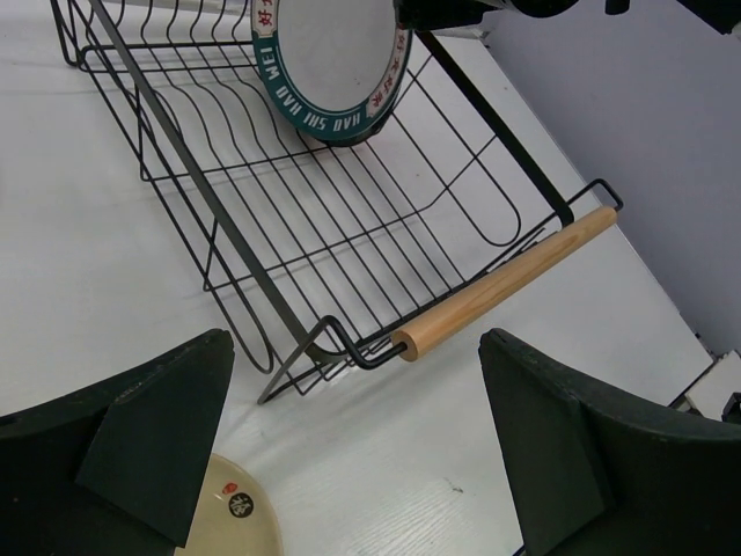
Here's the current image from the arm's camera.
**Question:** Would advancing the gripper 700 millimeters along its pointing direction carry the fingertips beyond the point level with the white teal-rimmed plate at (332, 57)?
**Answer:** Yes.

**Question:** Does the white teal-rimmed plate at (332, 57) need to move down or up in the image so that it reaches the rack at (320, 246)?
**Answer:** Down.

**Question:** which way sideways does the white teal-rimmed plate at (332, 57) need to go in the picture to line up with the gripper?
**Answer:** Right.

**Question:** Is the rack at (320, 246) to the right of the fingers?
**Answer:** No.

